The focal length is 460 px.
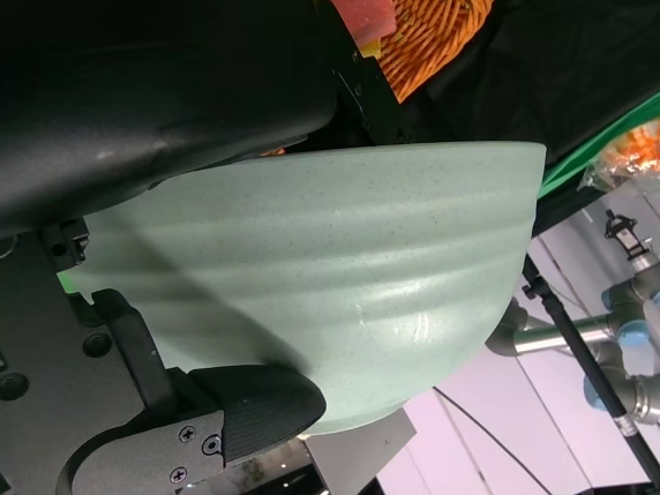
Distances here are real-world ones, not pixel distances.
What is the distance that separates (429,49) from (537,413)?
189.7 cm

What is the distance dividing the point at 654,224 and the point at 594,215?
0.326m

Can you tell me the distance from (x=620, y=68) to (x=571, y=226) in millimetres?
873

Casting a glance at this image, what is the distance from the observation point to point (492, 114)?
78.5 centimetres

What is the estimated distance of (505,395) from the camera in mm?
1882

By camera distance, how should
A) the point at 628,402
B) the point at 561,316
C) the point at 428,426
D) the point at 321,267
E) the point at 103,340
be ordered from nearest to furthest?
the point at 103,340 < the point at 321,267 < the point at 561,316 < the point at 628,402 < the point at 428,426

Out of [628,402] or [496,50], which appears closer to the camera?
[496,50]

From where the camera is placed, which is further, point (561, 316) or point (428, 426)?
point (428, 426)

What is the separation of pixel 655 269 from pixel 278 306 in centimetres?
137.7

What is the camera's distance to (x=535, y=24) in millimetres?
739

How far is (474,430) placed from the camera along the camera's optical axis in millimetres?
1963

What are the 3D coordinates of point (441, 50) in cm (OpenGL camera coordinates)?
(7.6, 13.5, -30.4)

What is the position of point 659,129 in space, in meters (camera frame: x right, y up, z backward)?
(0.526, 0.188, -0.690)

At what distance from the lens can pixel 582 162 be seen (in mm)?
753

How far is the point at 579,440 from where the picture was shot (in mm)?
1753

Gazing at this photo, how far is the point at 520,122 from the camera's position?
759mm

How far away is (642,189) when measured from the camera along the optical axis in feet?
2.609

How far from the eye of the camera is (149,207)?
86 mm

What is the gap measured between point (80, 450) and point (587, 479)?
2182 mm

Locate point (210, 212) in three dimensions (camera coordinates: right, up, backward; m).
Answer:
(-0.022, 0.006, -0.085)

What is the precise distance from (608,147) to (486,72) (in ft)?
0.809

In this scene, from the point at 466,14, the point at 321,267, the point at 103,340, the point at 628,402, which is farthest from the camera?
the point at 628,402

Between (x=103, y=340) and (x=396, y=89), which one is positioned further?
(x=396, y=89)
